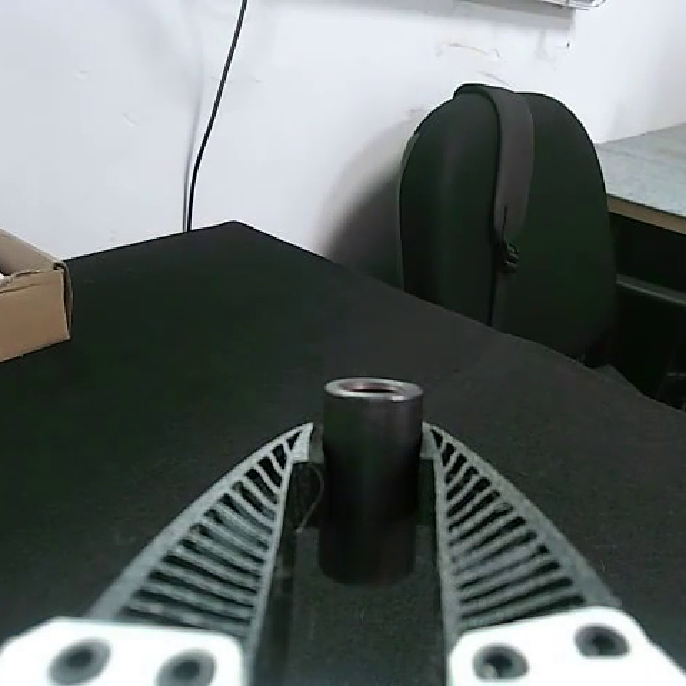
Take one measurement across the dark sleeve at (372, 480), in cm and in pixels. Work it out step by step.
True size ≈ 1.8 cm
Edge pixels: (327, 480), (418, 480)
Size in pixels = 418 - 327 = 91 px
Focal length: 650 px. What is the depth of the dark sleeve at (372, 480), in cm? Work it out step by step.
Distance from the camera = focal length · true size / size in pixels = 650 · 1.8 / 91 = 12.9 cm
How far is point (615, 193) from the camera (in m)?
1.29
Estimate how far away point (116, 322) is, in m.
0.45
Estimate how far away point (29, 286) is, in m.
0.38
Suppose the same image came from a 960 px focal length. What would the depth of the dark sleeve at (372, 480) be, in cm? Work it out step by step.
Distance from the camera = focal length · true size / size in pixels = 960 · 1.8 / 91 = 19.0 cm
